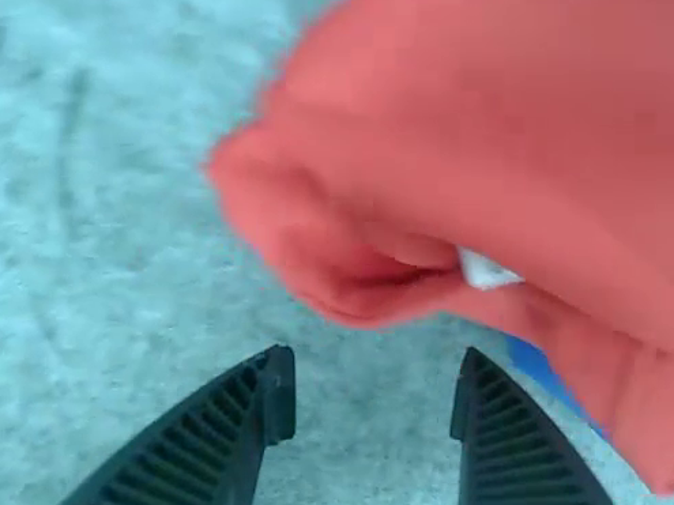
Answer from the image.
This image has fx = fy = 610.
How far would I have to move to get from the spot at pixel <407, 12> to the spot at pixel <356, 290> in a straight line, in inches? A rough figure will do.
Roughly 3 in
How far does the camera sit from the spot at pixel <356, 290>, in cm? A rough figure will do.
Roughly 16 cm
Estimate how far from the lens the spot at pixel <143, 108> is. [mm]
Roughly 186 mm
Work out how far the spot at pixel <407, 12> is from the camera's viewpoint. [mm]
Roughly 141 mm
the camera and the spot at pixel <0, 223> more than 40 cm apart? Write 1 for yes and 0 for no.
0
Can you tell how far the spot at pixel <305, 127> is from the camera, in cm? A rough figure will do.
Roughly 14 cm
